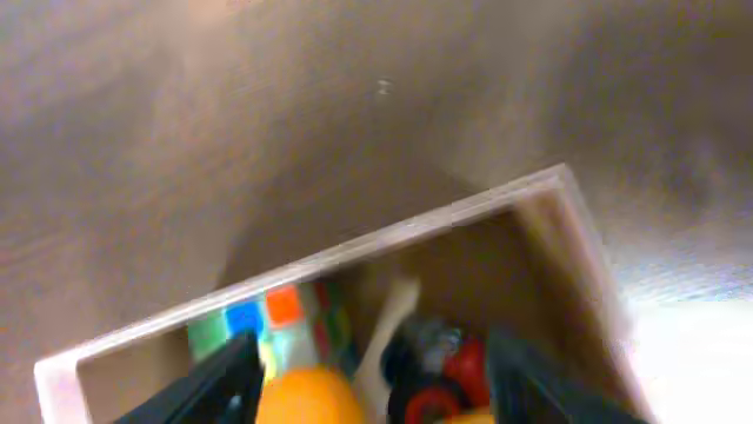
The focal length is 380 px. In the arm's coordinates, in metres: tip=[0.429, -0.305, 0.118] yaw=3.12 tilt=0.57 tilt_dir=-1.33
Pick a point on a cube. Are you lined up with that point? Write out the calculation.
Cube: pixel (264, 320)
Where the gripper would land: (412, 293)
Gap right in the image ≈ -0.061 m
Gap up in the image ≈ -0.007 m
Image right, in the arm's axes = (cos(yaw), sin(yaw)) = (cos(3.12), sin(3.12)) = (-1.000, 0.022)
Image up, in the arm's axes = (-sin(yaw), cos(yaw)) = (-0.022, -1.000)
Move = gap right * image right + gap up * image up = -0.061 * (-1.000, 0.022) + (-0.007) * (-0.022, -1.000) = (0.061, 0.006) m
New position = tip + move = (0.429, -0.305) + (0.061, 0.006) = (0.490, -0.299) m
Length of the move = sqrt(0.061^2 + 0.006^2) = 0.061 m
Lined up (within 0.02 m)? 0.061 >= 0.02, so no
